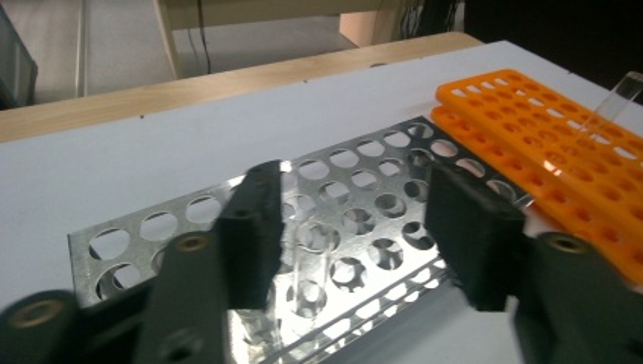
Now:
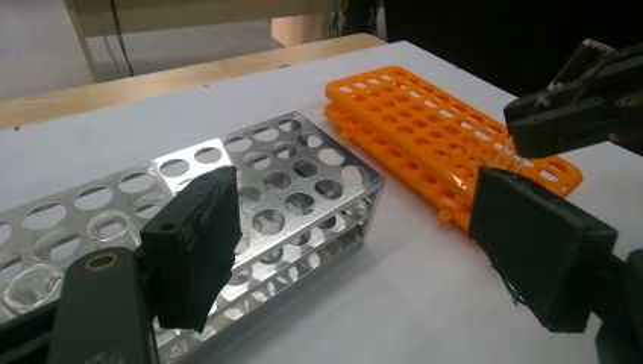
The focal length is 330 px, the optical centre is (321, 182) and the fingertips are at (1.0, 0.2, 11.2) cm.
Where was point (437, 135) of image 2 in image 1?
[570, 150]
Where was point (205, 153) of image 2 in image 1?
[339, 156]
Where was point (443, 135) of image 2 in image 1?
[577, 151]
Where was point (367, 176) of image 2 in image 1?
[514, 193]
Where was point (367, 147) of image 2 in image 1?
[482, 157]
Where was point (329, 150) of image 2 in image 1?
[468, 161]
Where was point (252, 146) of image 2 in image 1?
[386, 151]
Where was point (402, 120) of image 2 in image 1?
[526, 130]
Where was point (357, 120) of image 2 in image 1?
[468, 126]
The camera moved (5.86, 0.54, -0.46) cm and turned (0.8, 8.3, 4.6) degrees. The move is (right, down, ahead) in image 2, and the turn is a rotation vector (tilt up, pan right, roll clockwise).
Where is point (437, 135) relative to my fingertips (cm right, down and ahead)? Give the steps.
Match in image 1: (570, 150)
Lens distortion: small
Corrected for the turn = (570, 150) rotated by (-0.8, -8.3, -4.6) degrees = (499, 141)
Parallax in x = 499 - 437 = 62 px
Pixels from centre = 499 - 321 = 178 px
Depth = (focal length * move right - pixels from centre * move ahead) / parallax = (330 * 5.86 - 178 * (-0.46)) / 62 = (1933.8 - (-81.88)) / 62 = 2015.68 / 62 = 32.5 cm
Right of the camera = (x - centre x) * depth / focal length = (437 - 321) * 32.5 / 330 = 11.4 cm
Down from the camera = (y - centre y) * depth / focal length = (135 - 182) * 32.5 / 330 = -4.6 cm
From the fingertips = (right, down, depth) - fingertips = (11.4, -4.6, 32.5) - (1.0, 0.2, 11.2) = (10.4, -4.8, 21.3) cm
If I closed now, would that point be between the fingertips? no
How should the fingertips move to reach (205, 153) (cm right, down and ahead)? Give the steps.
Match in image 1: (339, 156)
Lens distortion: small
Corrected for the turn = (339, 156) rotated by (-0.8, -8.3, -4.6) degrees = (289, 161)
Parallax in x = 289 - 205 = 84 px
Pixels from centre = 289 - 321 = -32 px
Depth = (focal length * move right - pixels from centre * move ahead) / parallax = (330 * 5.86 - (-32) * (-0.46)) / 84 = (1933.8 - 14.72) / 84 = 1919.08 / 84 = 22.8 cm
Right of the camera = (x - centre x) * depth / focal length = (205 - 321) * 22.8 / 330 = -8.0 cm
Down from the camera = (y - centre y) * depth / focal length = (153 - 182) * 22.8 / 330 = -2.0 cm
From the fingertips = (right, down, depth) - fingertips = (-8.0, -2.0, 22.8) - (1.0, 0.2, 11.2) = (-9.0, -2.2, 11.6) cm
If I closed now, would that point be between the fingertips? no
